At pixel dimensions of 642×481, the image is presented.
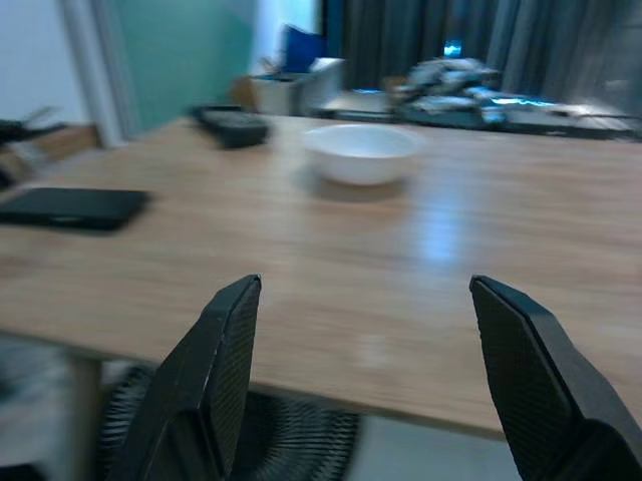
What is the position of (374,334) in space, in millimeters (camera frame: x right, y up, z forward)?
(35, -64, 262)

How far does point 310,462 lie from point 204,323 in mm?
478

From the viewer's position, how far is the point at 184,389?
0.222ft

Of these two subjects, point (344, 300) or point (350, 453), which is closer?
point (344, 300)

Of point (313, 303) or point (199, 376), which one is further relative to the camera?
point (313, 303)

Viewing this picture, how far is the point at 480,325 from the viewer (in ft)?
0.34

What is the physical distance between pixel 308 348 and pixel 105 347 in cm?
12.8

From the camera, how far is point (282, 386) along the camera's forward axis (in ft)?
0.74

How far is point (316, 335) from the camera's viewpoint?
0.857 ft

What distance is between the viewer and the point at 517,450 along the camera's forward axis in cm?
8.0

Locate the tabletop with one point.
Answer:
[421, 261]

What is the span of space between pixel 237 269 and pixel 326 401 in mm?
145

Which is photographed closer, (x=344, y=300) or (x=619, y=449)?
(x=619, y=449)

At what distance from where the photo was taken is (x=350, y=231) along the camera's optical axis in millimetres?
381

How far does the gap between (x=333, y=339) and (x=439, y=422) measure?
0.08 metres

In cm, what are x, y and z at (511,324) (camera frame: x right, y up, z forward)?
(4.0, -1.9, 8.5)

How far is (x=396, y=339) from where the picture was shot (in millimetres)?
258

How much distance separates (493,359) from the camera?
9.4cm
